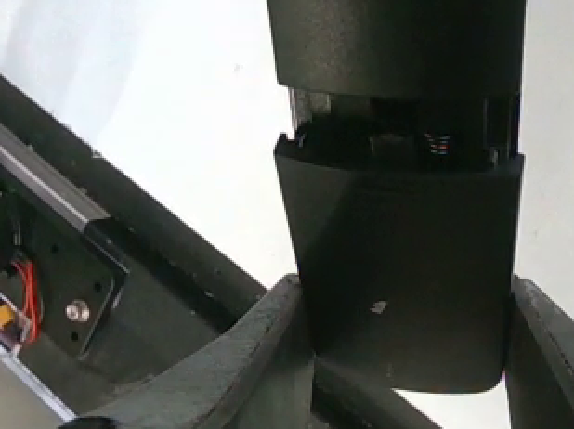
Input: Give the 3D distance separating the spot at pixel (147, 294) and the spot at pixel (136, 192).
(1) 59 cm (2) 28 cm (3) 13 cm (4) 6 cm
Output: 4
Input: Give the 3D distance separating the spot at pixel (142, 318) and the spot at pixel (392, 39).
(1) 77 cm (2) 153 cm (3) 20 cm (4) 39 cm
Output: 4
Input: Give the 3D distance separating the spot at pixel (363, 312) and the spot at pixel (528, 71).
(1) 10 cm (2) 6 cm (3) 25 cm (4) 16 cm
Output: 3
